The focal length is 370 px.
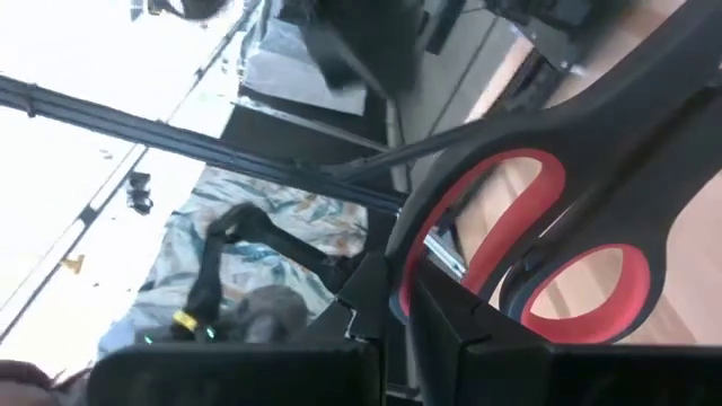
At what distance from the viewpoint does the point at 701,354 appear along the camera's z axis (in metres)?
0.035

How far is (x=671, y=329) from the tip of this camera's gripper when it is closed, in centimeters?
30.6

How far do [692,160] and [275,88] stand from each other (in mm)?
4067

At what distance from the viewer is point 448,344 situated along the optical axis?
0.216 ft

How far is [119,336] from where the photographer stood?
1826 millimetres

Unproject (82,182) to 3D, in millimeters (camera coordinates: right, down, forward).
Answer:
(-2418, -195, 3149)

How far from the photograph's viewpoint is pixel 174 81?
4289mm

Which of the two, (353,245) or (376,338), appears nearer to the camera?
(376,338)

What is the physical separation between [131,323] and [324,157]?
6.988ft

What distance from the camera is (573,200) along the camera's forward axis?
0.083 meters

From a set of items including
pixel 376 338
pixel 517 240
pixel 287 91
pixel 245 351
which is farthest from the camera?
pixel 287 91

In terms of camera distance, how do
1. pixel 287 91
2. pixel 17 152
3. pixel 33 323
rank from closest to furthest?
1. pixel 33 323
2. pixel 17 152
3. pixel 287 91

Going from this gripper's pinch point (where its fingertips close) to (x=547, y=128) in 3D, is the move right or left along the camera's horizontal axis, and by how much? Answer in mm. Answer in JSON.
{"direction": "right", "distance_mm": 27}

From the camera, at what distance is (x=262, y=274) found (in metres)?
2.361

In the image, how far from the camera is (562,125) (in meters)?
0.073

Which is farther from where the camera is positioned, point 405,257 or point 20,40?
point 20,40

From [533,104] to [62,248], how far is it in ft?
9.431

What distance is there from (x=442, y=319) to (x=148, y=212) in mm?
3250

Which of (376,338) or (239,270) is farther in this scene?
(239,270)

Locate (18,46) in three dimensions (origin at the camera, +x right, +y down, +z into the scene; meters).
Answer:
(-2.389, -1.098, 2.539)

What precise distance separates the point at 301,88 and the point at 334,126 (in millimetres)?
535

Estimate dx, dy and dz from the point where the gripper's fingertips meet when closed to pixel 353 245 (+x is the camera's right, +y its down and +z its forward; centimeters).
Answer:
(-7.3, 29.0, 267.8)

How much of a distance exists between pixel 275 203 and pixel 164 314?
1145 mm

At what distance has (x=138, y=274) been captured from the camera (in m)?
2.334

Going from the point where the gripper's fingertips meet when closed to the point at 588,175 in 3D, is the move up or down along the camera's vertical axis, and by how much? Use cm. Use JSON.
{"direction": "up", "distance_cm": 2.5}

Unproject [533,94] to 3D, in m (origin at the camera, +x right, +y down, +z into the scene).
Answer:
(0.235, -0.152, 0.501)

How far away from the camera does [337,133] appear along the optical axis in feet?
12.717
